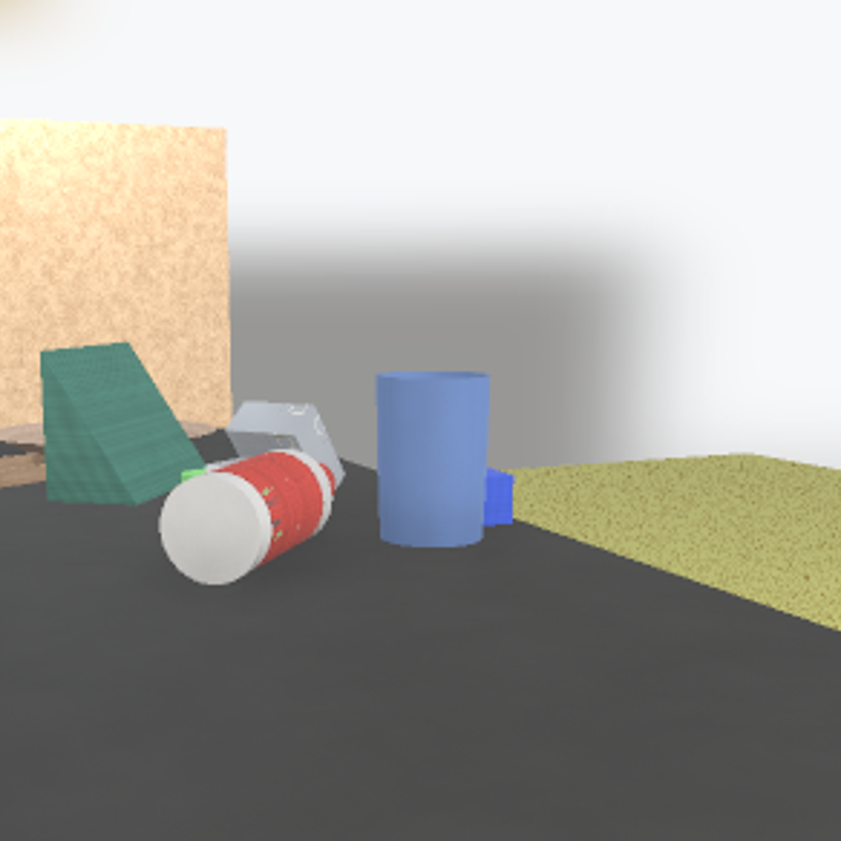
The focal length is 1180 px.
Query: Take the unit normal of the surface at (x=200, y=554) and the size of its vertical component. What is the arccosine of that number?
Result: 90°
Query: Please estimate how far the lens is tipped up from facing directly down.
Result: 84°
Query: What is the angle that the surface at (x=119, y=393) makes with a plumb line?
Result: 33°
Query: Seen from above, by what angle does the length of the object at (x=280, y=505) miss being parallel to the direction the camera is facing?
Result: 15°
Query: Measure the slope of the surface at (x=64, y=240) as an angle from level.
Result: 90°
